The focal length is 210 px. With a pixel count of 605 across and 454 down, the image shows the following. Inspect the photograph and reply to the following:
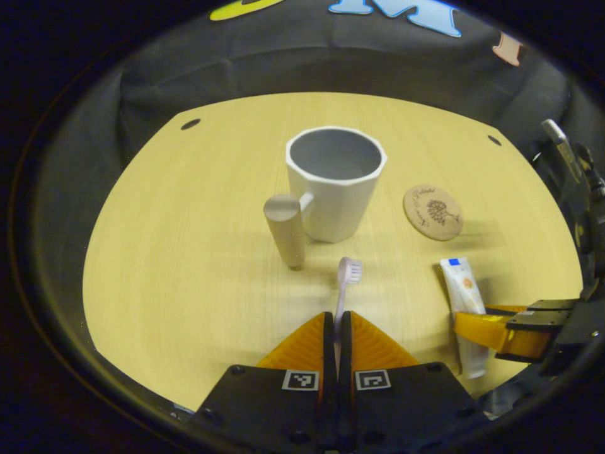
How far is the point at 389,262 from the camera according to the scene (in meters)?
0.205

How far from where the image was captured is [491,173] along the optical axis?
10.42 inches

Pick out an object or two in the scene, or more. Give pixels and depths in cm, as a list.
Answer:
- cup (334, 183): 12.9 cm
- toothbrush (346, 277): 14.0 cm
- desktop (180, 277): 21.4 cm
- coaster (432, 212): 22.7 cm

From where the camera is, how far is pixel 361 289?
7.59 inches

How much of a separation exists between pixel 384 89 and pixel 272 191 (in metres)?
0.511

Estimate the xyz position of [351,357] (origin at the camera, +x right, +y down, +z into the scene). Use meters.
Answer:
(0.021, 0.072, 0.077)

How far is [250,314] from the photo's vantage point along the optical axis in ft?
0.619

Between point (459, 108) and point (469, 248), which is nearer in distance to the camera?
point (469, 248)

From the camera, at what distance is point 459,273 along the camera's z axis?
6.27 inches

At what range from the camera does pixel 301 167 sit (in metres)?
0.184

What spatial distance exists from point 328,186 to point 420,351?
0.210m

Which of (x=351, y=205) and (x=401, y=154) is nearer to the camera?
(x=351, y=205)

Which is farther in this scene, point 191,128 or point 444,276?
point 191,128

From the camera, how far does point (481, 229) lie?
210 millimetres

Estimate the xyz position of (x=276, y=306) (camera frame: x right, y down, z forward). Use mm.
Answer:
(-29, 91, 192)

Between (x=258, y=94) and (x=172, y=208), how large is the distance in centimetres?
48.5

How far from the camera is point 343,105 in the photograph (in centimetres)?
39.2

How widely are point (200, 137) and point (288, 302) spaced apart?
1.359 ft
